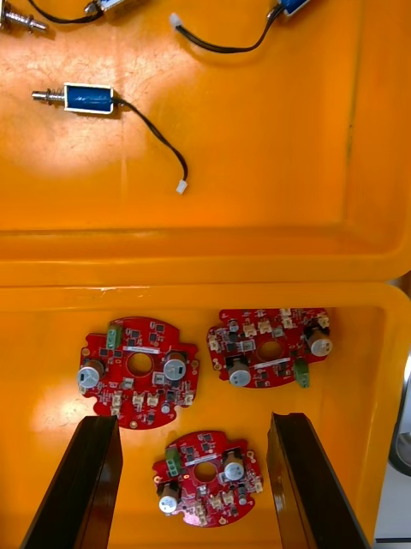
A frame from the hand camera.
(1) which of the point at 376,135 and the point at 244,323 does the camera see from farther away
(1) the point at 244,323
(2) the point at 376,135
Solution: 1
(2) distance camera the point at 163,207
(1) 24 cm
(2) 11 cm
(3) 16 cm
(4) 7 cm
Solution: 1
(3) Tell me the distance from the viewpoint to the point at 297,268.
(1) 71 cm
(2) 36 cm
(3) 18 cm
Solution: 3
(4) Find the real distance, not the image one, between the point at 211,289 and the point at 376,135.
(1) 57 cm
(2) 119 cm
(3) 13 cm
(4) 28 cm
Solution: 3
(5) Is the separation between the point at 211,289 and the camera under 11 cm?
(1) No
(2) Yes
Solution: 1
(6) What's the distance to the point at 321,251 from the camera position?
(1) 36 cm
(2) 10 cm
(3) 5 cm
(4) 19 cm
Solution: 4
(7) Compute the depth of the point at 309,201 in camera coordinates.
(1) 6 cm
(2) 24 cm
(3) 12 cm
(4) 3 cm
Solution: 2
